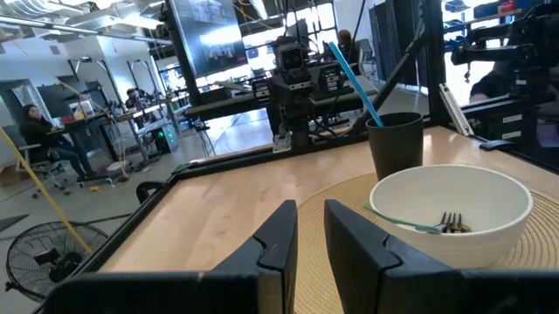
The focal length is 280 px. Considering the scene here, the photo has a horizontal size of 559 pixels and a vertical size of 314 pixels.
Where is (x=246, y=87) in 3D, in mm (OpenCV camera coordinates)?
(-155, -319, 1245)

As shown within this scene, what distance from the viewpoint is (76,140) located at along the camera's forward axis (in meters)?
3.983

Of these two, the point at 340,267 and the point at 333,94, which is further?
the point at 333,94

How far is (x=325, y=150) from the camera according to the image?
75.4cm

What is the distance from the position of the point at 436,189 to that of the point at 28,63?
6099 millimetres

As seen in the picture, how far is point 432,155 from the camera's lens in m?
0.570

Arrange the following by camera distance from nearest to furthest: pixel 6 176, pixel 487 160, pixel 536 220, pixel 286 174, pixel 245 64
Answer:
pixel 536 220 → pixel 487 160 → pixel 286 174 → pixel 245 64 → pixel 6 176

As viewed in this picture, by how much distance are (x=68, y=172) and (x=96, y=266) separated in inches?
205.68

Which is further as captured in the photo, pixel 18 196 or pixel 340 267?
pixel 18 196

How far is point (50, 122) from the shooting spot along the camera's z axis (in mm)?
3985

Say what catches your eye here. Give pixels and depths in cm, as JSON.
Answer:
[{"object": "teal-handled fork", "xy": [410, 224], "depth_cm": 28.1}]

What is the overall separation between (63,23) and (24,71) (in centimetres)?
99.8

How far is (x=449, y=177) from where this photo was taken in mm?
356

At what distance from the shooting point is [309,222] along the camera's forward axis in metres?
0.447

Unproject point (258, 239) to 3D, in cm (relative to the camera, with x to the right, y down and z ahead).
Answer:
(-0.6, 2.0, 7.2)

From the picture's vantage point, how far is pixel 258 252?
0.065m

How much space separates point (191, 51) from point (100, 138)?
4158 millimetres

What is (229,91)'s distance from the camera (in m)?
1.242
